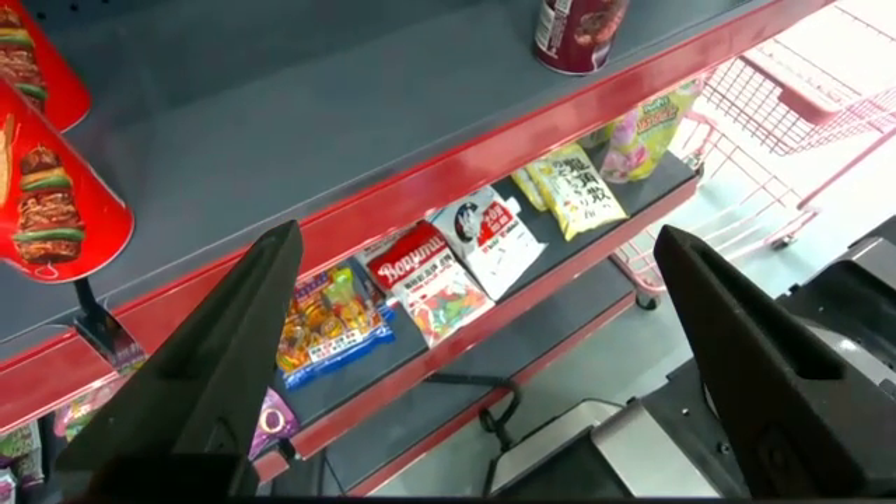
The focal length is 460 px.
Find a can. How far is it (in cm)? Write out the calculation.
Pixel: (577, 27)
Edge pixels: (535, 37), (613, 37)
Span in pixels = 613 - 535 = 78 px
Actual span ≈ 6.3 cm
Distance from the camera = focal length · actual span / span in pixels = 460 · 6.3 / 78 = 37.2 cm
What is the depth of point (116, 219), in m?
0.27
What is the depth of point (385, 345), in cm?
68.5
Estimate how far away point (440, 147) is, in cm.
33.7
